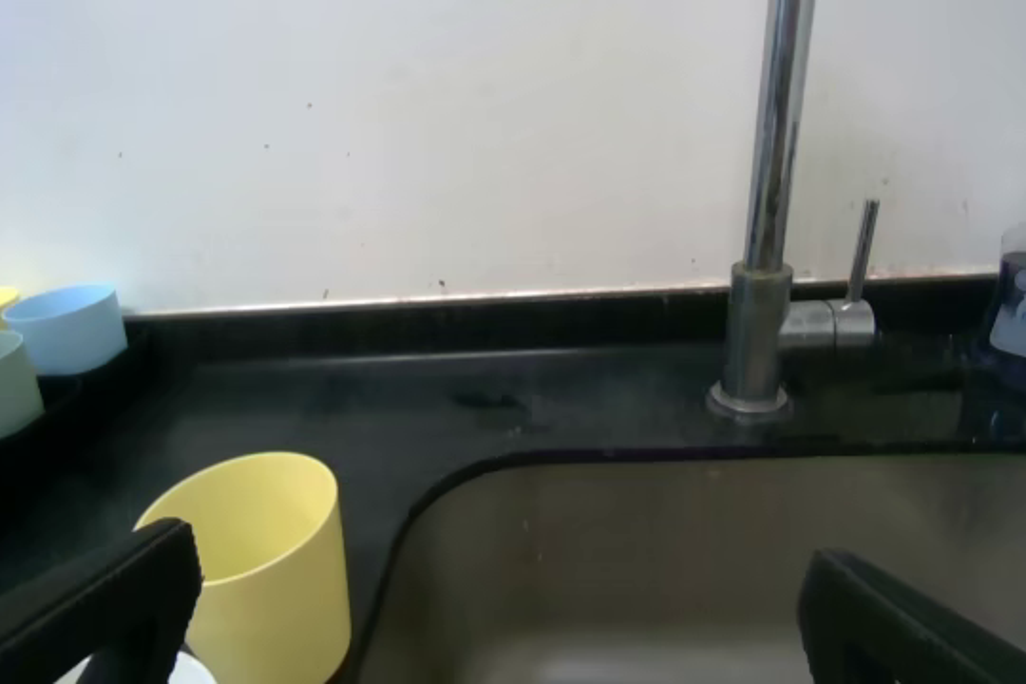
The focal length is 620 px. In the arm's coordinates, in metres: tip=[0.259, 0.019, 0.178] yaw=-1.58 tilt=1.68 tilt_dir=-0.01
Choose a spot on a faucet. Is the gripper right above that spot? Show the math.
Faucet: at (768, 209)
Where the gripper would land: below the picture
Offset right in the picture ≈ 0.133 m
Offset up in the picture ≈ 0.304 m
Picture right, in the arm's axes = (cos(yaw), sin(yaw)) = (cos(-1.58), sin(-1.58)) = (-0.009, -1.000)
Picture up, in the arm's axes = (-sin(yaw), cos(yaw)) = (1.000, -0.009)
Move = offset right × picture right + offset up × picture up = 0.133 × (-0.009, -1.000) + 0.304 × (1.000, -0.009) = (0.303, -0.136) m
Goal = tip + move = (0.259, 0.019) + (0.303, -0.136) = (0.562, -0.117) m
Distance to move = √(0.303² + (-0.136)²) = 0.332 m
Lined up (within 0.02 m)? 0.332 ≥ 0.02, so no
